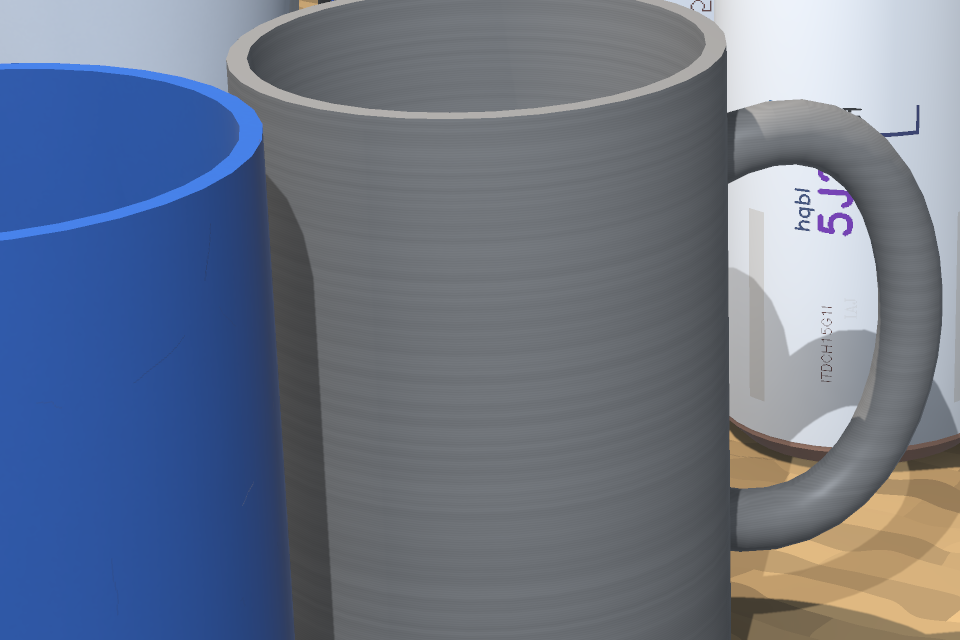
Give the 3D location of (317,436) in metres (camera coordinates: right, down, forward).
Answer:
(-0.023, 0.017, 0.441)

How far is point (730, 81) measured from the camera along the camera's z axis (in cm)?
55.4

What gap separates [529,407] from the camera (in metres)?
0.430

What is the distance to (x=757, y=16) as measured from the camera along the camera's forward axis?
21.37 inches

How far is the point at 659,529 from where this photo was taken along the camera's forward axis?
0.446 metres

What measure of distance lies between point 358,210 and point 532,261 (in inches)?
0.99

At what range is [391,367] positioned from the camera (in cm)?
43.0

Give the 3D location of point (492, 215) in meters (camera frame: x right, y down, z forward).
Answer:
(0.002, -0.014, 0.419)

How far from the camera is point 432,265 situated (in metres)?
0.422

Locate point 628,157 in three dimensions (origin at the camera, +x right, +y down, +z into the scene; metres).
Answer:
(0.020, -0.022, 0.423)

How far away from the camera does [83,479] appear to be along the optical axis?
0.373m

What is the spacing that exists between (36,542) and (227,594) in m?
0.031

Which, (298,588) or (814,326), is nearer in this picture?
(298,588)

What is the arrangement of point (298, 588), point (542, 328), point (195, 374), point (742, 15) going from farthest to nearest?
point (742, 15) > point (298, 588) > point (542, 328) > point (195, 374)

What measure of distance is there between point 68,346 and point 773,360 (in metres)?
0.221

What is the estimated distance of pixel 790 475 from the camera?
56.4 cm

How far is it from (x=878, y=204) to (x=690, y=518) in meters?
0.058

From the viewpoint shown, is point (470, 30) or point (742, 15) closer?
point (470, 30)

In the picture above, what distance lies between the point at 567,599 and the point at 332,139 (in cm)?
7.6

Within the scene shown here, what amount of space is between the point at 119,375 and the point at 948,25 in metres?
0.215

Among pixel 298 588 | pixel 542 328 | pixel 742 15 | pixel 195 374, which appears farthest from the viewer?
pixel 742 15

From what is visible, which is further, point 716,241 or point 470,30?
point 470,30

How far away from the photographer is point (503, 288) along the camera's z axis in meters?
0.423
